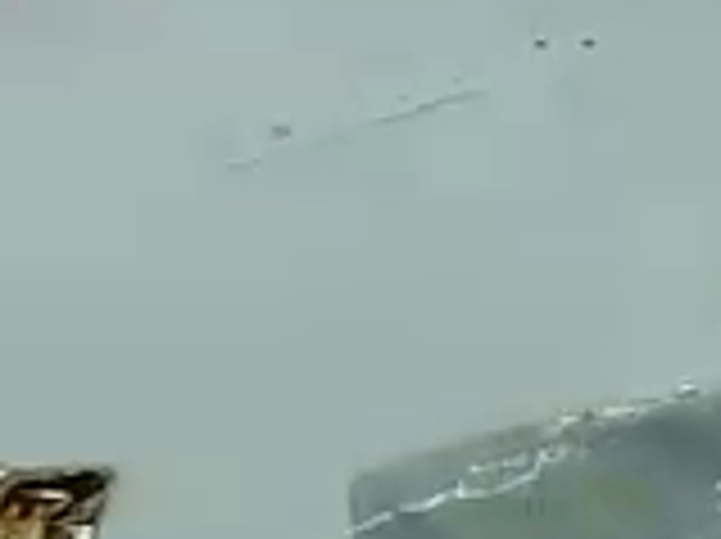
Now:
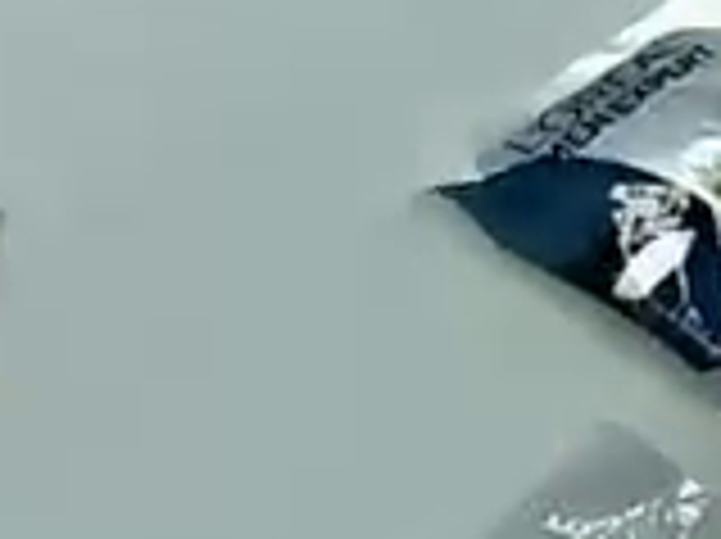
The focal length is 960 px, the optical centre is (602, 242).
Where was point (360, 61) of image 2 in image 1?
[413, 414]
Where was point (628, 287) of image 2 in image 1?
out of view
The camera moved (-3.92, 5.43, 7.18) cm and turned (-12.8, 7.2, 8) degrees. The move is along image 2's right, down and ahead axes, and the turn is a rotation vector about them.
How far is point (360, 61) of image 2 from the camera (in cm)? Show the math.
Same point in image 1: (413, 414)
Lens distortion: too large to triangulate
Depth by eye ~ 28.4 cm
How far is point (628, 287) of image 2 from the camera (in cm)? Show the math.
Same point in image 1: out of view, so can't triangulate
Depth by eye ~ 21.2 cm
